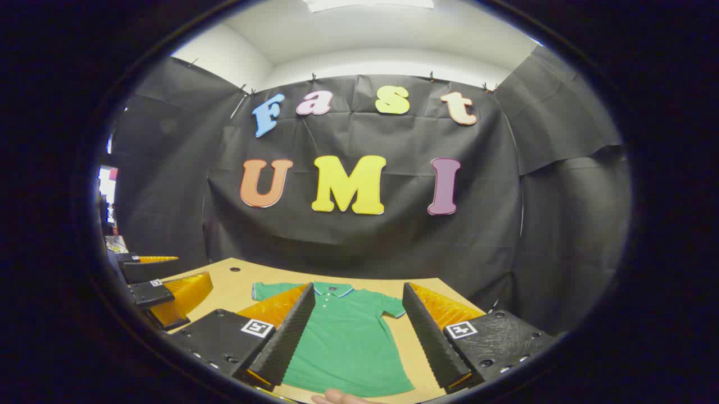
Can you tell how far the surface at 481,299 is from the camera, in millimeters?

667 mm

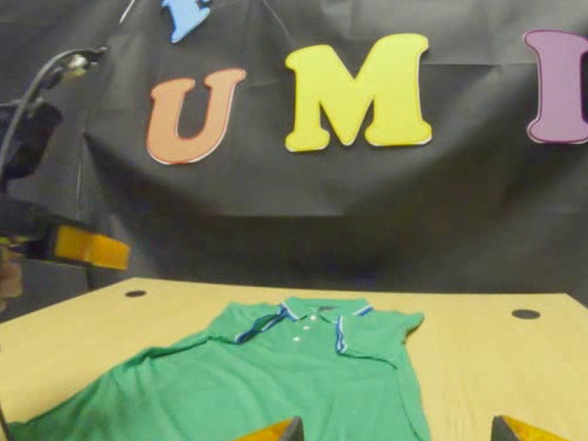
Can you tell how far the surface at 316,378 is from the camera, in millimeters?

404 mm

